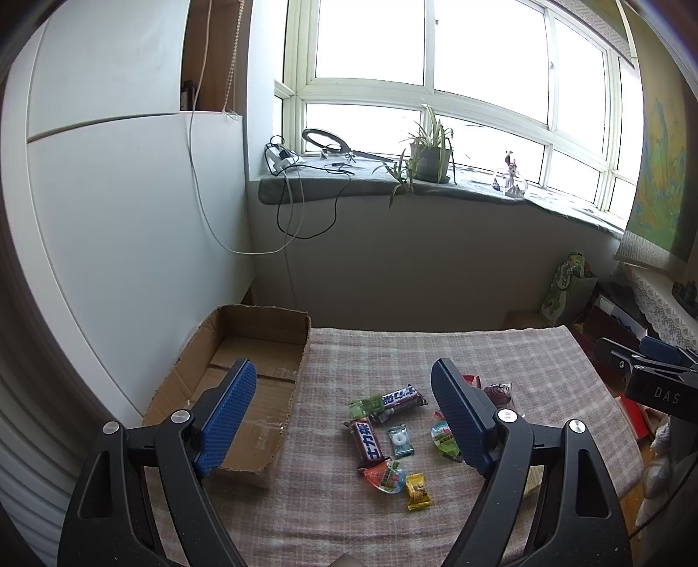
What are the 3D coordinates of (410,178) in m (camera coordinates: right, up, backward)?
(0.179, 0.299, -0.659)

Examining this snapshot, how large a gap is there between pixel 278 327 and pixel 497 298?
823mm

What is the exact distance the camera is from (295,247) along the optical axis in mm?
795

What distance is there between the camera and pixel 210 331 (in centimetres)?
39.8

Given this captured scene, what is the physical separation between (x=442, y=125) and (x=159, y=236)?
2.659 feet

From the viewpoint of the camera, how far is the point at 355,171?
31.85 inches

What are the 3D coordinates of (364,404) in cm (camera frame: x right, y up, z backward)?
(2.8, -15.1, -33.4)

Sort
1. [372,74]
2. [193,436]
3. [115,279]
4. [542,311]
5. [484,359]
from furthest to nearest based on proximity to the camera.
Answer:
[372,74] > [542,311] > [484,359] > [115,279] > [193,436]

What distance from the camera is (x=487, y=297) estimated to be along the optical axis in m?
0.888

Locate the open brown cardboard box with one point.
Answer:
(272, 396)

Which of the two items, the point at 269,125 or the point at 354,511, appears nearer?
the point at 354,511

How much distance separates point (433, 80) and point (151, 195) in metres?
1.478

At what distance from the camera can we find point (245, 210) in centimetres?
72.7

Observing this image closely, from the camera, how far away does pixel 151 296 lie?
0.341 metres

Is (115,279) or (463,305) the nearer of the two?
(115,279)

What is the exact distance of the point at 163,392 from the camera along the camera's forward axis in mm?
274

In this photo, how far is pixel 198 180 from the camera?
0.450 meters

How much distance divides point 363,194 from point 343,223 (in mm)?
104
